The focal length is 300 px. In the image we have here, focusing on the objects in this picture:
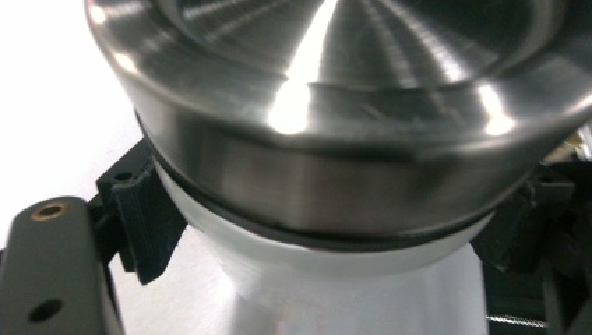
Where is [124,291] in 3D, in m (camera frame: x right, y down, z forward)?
(-0.086, 0.062, 0.151)

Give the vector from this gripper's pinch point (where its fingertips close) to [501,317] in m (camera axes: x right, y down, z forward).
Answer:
(0.107, 0.086, 0.056)

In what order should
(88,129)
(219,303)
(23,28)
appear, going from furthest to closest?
(23,28), (88,129), (219,303)

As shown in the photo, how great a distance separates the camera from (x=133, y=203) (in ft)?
0.238

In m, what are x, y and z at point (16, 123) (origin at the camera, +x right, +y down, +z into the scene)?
(-0.182, -0.029, 0.196)

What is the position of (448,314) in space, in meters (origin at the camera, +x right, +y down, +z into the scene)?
(0.083, 0.080, 0.163)

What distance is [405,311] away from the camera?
162 mm

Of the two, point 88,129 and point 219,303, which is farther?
point 88,129

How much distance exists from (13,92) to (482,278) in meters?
0.328

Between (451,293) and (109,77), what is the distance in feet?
0.897

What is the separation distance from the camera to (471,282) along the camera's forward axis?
0.571 ft

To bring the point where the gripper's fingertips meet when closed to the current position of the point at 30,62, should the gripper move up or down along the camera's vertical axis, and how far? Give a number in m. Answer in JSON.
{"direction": "up", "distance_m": 0.074}

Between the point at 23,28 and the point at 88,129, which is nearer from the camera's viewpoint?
the point at 88,129

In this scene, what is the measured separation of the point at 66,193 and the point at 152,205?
13.6cm

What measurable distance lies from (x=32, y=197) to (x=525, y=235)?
227 millimetres

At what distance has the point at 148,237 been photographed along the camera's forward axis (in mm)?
78

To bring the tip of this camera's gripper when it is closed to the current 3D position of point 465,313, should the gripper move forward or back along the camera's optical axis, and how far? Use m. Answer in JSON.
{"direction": "forward", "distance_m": 0.057}

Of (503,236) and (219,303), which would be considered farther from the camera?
(219,303)

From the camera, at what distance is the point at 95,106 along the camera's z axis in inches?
8.25

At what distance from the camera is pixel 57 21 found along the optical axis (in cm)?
25.2

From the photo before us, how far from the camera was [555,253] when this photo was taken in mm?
69

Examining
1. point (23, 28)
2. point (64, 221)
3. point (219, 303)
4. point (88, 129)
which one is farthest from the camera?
point (23, 28)

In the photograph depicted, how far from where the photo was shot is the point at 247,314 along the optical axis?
15.2cm

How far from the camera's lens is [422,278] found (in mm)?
173

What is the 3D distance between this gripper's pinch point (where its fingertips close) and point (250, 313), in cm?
9.5

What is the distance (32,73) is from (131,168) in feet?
0.713

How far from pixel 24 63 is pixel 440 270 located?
32.1 cm
